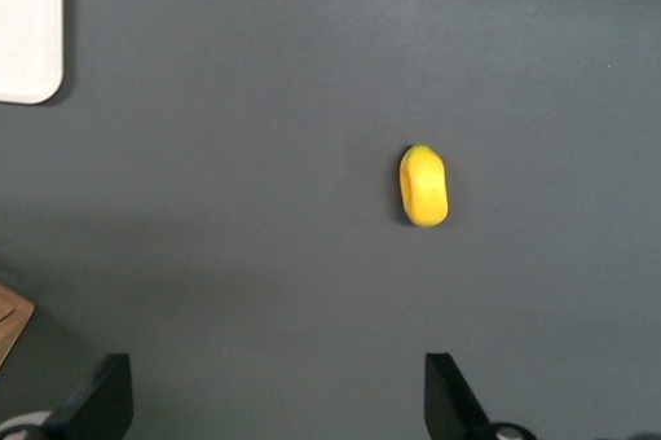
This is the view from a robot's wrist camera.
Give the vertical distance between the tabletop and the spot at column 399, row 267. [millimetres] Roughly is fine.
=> Around 0 millimeters
